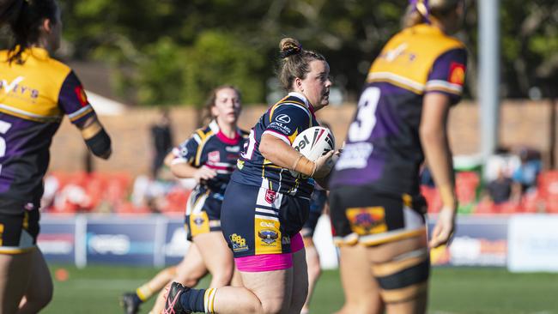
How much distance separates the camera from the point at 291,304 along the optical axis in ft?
43.6

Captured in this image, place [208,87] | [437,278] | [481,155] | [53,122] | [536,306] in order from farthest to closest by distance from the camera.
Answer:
[208,87], [481,155], [437,278], [536,306], [53,122]

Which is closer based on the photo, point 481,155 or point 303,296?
point 303,296

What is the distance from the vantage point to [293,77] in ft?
42.1

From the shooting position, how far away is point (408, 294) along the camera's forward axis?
9.71 metres

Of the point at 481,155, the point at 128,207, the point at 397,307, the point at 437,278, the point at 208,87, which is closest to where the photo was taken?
the point at 397,307

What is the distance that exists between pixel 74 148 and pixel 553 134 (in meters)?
15.2

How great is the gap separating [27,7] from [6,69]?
39 cm

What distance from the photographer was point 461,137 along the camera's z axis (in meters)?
56.3

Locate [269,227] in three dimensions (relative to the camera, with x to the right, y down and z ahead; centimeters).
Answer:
(-5, 43, 1278)

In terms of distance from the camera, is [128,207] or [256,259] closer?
[256,259]

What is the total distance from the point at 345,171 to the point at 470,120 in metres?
46.3

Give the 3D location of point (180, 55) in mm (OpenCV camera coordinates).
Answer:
(-3264, -3378, 70375)

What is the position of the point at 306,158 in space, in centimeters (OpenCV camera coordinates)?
(16, 1, 1207)

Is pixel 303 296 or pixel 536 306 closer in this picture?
pixel 303 296

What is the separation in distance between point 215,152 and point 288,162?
559 centimetres

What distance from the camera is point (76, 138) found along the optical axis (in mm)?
62125

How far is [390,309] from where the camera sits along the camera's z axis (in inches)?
387

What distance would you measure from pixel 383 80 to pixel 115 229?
26297 mm

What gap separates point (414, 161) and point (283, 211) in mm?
3142

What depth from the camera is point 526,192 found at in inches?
1581

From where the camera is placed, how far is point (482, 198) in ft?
133

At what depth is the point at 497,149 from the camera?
4550 centimetres
